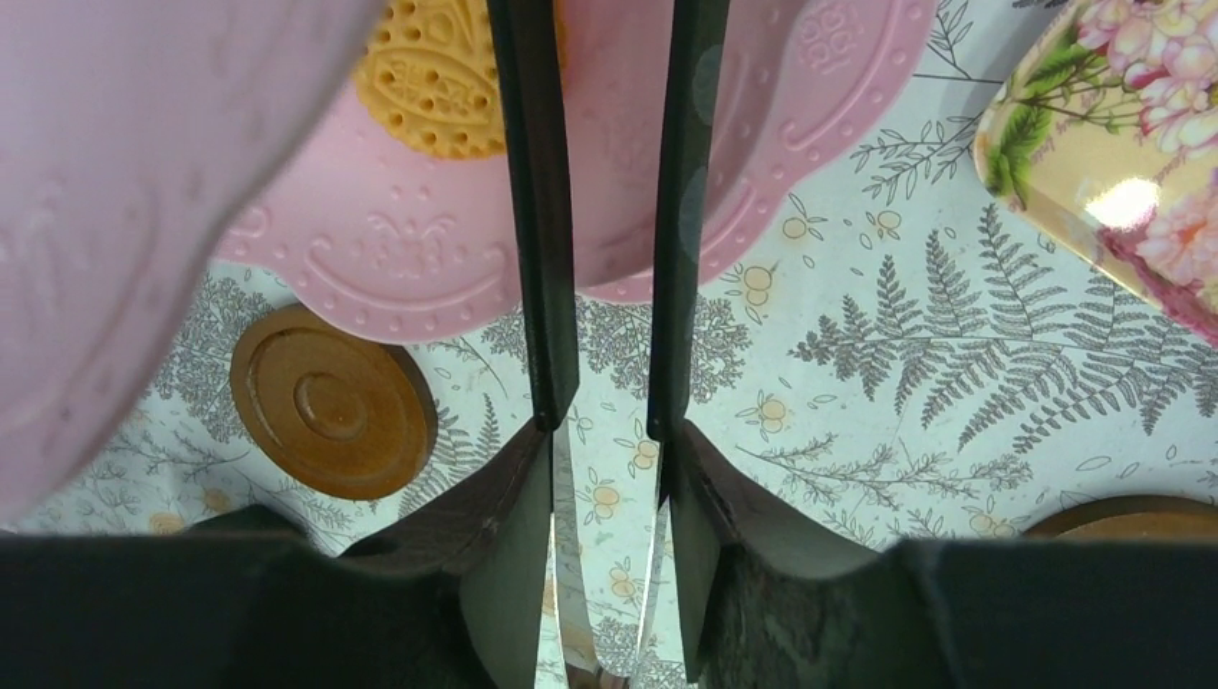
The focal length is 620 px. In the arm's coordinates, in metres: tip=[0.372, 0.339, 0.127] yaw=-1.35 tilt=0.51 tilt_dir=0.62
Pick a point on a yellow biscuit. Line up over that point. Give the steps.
Yellow biscuit: pixel (424, 72)
Where the gripper would land: (677, 284)
Error right in the image ≈ -0.039 m
Error up in the image ≈ 0.079 m
Image right, in the arm's axes = (cos(yaw), sin(yaw)) = (cos(-1.35), sin(-1.35)) = (0.219, -0.976)
Image up, in the arm's axes = (-sin(yaw), cos(yaw)) = (0.976, 0.219)
Move = error right × image right + error up × image up = -0.039 × (0.219, -0.976) + 0.079 × (0.976, 0.219) = (0.069, 0.055) m
New position = tip + move = (0.372, 0.339) + (0.069, 0.055) = (0.441, 0.394) m
Distance to move = √(0.069² + 0.055²) = 0.088 m
Already lined up (within 0.02 m)? 0.088 ≥ 0.02, so no
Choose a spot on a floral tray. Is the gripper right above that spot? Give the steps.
Floral tray: pixel (1098, 135)
Where the gripper would land: (677, 284)
Error right in the image ≈ 0.137 m
Error up in the image ≈ 0.061 m
Image right, in the arm's axes = (cos(yaw), sin(yaw)) = (cos(-1.35), sin(-1.35)) = (0.219, -0.976)
Image up, in the arm's axes = (-sin(yaw), cos(yaw)) = (0.976, 0.219)
Move = error right × image right + error up × image up = 0.137 × (0.219, -0.976) + 0.061 × (0.976, 0.219) = (0.090, -0.120) m
New position = tip + move = (0.372, 0.339) + (0.090, -0.120) = (0.462, 0.219) m
Distance to move = √(0.090² + (-0.120)²) = 0.150 m
Lined up (within 0.02 m)? 0.150 ≥ 0.02, so no
